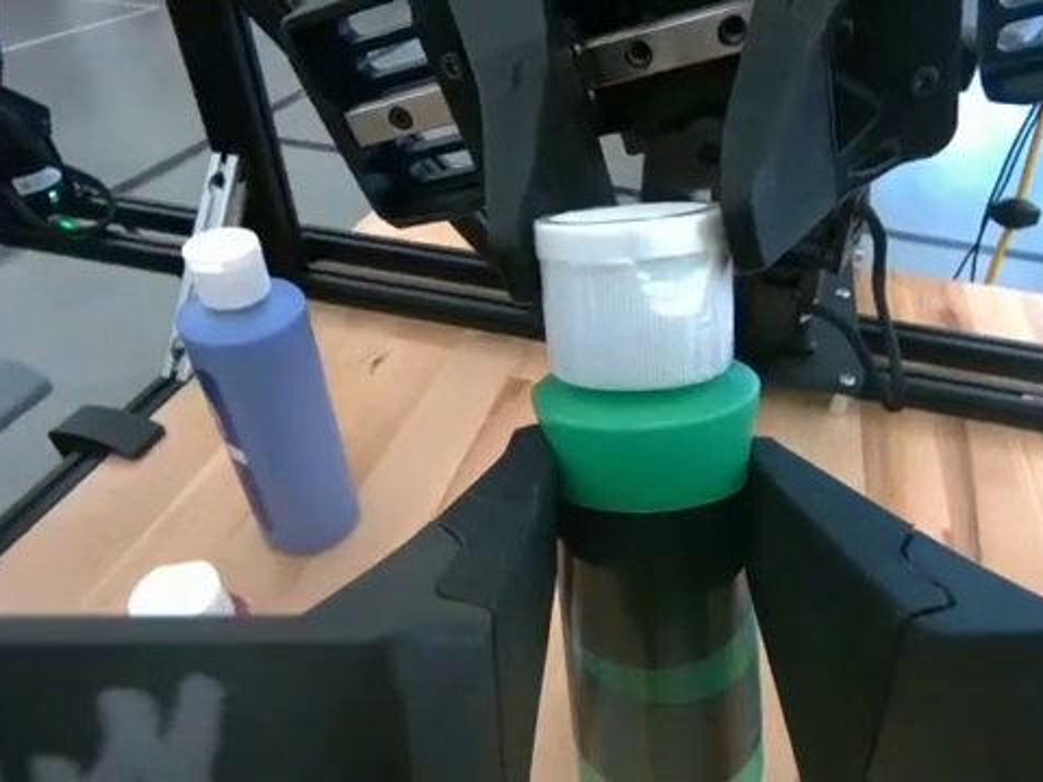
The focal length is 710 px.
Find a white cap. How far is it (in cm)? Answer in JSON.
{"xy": [222, 253], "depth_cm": 26.4}
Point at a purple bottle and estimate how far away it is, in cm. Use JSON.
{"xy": [242, 318], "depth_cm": 27.5}
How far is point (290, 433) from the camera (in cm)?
30.6
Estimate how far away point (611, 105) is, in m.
0.165
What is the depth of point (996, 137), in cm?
316.8
